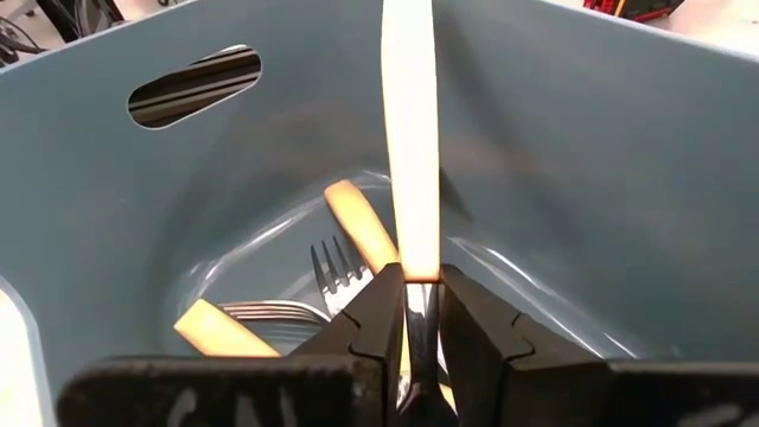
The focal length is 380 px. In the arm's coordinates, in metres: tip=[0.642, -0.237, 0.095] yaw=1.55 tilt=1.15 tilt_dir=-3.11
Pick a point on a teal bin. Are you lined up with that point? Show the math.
Teal bin: pixel (599, 112)
Spot straight below the gripper: (420, 279)
Error right in the picture ≈ 0.066 m
Error up in the picture ≈ 0.054 m
Picture right, in the arm's axes = (cos(yaw), sin(yaw)) = (cos(1.55), sin(1.55)) = (0.021, 1.000)
Picture up, in the arm's axes = (-sin(yaw), cos(yaw)) = (-1.000, 0.021)
Move = error right × picture right + error up × picture up = 0.066 × (0.021, 1.000) + 0.054 × (-1.000, 0.021) = (-0.053, 0.067) m
Goal = tip + move = (0.642, -0.237) + (-0.053, 0.067) = (0.589, -0.170) m
Length of the move = √((-0.053)² + 0.067²) = 0.085 m
Lined up (within 0.02 m)? 0.085 ≥ 0.02, so no
